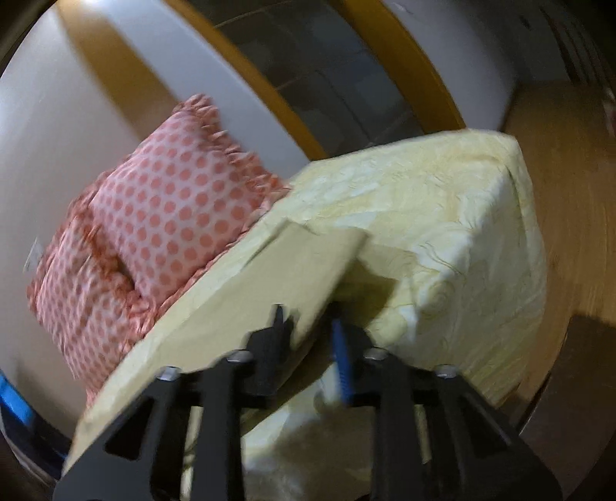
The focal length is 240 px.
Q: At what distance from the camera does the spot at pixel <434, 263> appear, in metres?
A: 0.110 meters
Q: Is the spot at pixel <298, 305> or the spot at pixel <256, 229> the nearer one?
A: the spot at pixel <298, 305>
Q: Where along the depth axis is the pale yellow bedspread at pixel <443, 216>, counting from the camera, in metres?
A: 0.127 meters
